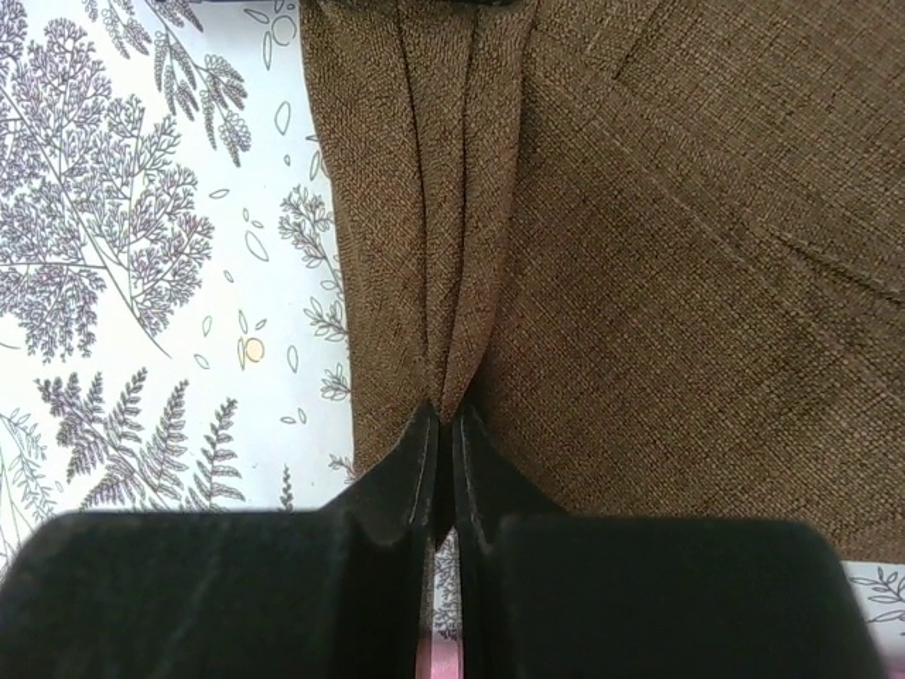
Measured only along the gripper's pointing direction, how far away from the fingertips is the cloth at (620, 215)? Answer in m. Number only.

0.027

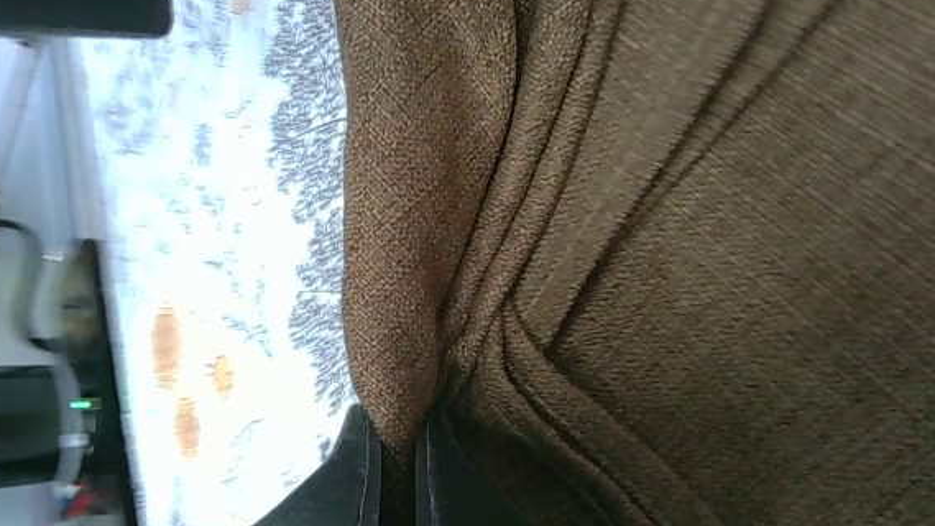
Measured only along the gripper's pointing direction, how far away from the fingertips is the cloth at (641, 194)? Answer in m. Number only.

0.012

